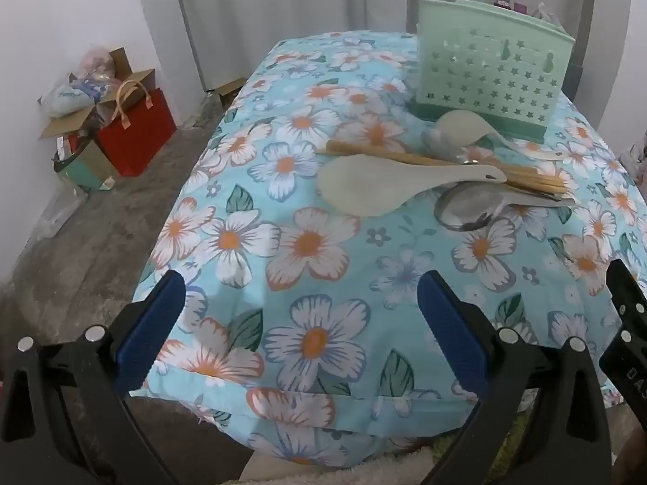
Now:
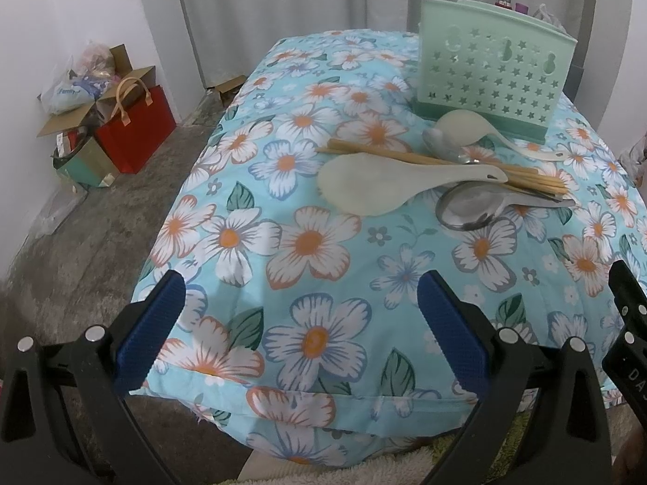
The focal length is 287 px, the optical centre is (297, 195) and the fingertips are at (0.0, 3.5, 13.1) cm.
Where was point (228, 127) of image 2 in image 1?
[228, 129]
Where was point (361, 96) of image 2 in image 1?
[360, 97]
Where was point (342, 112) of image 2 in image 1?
[341, 114]
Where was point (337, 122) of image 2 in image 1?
[336, 123]
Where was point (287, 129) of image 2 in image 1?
[286, 131]
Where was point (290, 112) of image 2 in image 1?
[290, 114]
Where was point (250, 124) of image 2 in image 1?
[249, 126]
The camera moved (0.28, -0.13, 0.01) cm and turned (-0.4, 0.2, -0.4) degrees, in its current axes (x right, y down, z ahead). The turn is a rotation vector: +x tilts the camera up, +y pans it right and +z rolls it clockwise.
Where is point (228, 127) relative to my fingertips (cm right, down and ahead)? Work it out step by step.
In image 1: (228, 129)
Lens distortion: small
With the camera's turn undone = (228, 129) rotated by (0.4, -0.2, 0.4) degrees = (227, 126)
Parallax in x = 227 - 228 = -1 px, too small to triangulate
Estimated depth ≈ 31.8 cm
Right of the camera ≈ -8.0 cm
Down from the camera ≈ -7.9 cm
Offset = (right, down, depth) - fingertips = (-8.0, -7.9, 31.8) - (0.0, 3.5, 13.1) = (-8.0, -11.4, 18.7) cm
Between the fingers? no
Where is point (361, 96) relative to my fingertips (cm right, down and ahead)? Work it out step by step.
In image 1: (360, 97)
Lens distortion: small
With the camera's turn undone = (360, 97) rotated by (0.4, -0.2, 0.4) degrees = (360, 95)
Parallax in x = 360 - 361 = -1 px, too small to triangulate
Estimated depth ≈ 28.8 cm
Right of the camera ≈ 6.8 cm
Down from the camera ≈ -10.5 cm
Offset = (right, down, depth) - fingertips = (6.8, -10.5, 28.8) - (0.0, 3.5, 13.1) = (6.8, -14.0, 15.7) cm
Between the fingers? no
